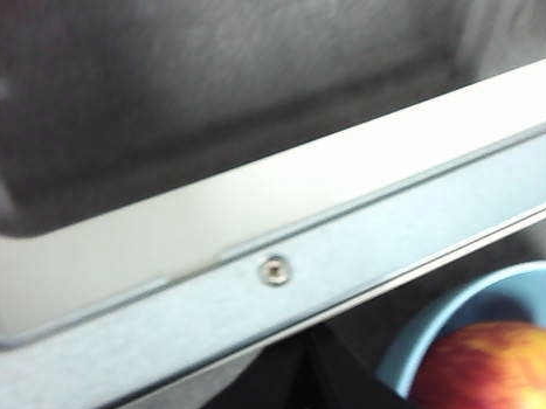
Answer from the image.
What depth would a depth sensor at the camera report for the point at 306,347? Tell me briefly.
About 11.0 cm.
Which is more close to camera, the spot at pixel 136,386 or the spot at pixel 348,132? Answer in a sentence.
It's the spot at pixel 136,386.
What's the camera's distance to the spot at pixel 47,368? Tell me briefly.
Depth: 10.1 cm.
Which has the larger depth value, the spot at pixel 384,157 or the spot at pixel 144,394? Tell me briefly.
The spot at pixel 384,157, by depth.
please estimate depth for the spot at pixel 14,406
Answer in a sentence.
It's roughly 9.8 cm from the lens.
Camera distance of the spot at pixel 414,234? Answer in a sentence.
It's about 11.7 cm away.
